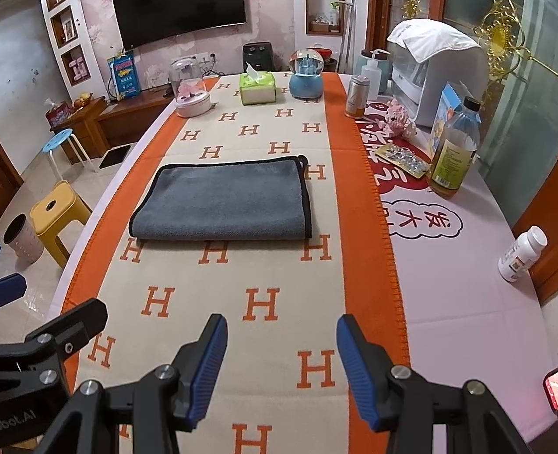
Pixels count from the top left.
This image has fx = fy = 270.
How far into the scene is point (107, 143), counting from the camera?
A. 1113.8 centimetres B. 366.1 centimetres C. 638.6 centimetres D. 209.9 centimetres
D
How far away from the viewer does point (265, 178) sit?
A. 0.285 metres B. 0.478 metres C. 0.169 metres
B
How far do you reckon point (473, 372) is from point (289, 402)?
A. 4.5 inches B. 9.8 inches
B
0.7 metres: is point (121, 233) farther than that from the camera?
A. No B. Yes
A
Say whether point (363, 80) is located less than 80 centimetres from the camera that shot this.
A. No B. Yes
B
